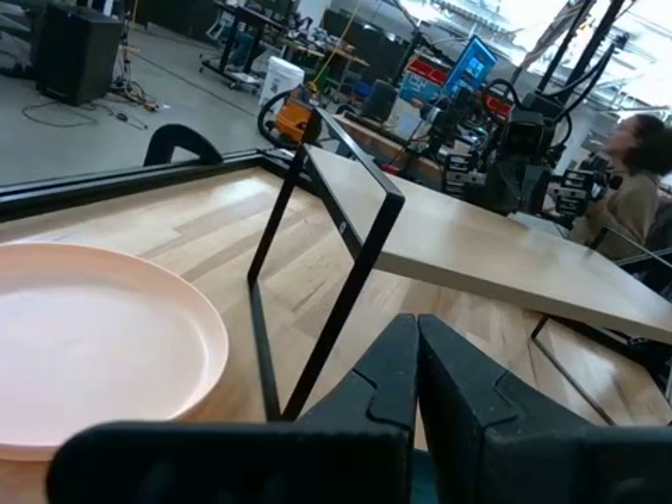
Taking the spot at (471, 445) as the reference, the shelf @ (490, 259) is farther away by 26 centimetres.
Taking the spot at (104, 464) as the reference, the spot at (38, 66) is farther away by 318 centimetres.
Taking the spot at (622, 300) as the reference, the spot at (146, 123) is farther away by 317 centimetres.
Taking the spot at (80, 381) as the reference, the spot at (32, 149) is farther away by 224 centimetres.
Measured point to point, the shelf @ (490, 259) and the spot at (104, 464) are 32 centimetres apart.
